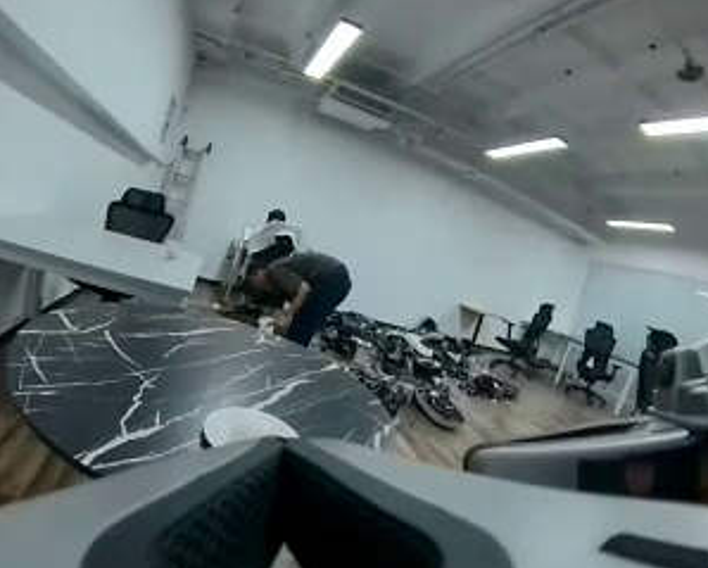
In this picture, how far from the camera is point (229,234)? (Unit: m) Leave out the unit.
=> 4.598
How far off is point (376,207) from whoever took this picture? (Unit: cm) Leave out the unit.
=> 530.3
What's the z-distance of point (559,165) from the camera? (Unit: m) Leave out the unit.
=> 5.875
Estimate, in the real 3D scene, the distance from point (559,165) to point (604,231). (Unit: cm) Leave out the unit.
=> 169.5
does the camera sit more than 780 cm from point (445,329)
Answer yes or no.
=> no
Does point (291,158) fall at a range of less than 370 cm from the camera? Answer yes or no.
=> no
